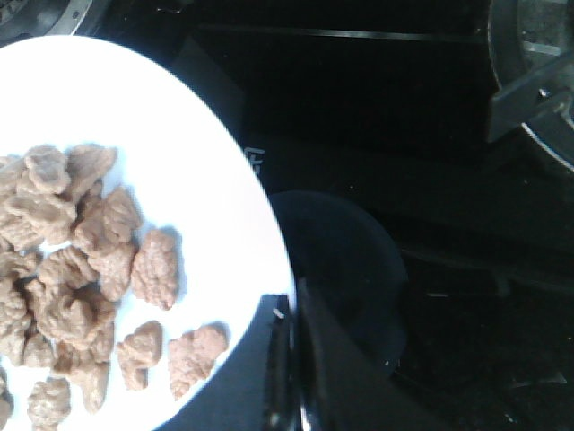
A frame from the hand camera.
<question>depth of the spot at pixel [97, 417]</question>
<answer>14.6 centimeters.</answer>
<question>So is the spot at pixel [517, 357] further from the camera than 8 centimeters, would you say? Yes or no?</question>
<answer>Yes.</answer>
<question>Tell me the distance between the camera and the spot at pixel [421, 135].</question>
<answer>22.6 centimeters.</answer>
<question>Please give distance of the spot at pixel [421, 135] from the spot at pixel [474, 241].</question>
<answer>5.9 centimeters.</answer>
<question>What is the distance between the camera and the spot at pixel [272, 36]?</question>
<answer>26.9 centimeters.</answer>
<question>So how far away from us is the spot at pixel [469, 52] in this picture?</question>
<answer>22.4 centimeters.</answer>
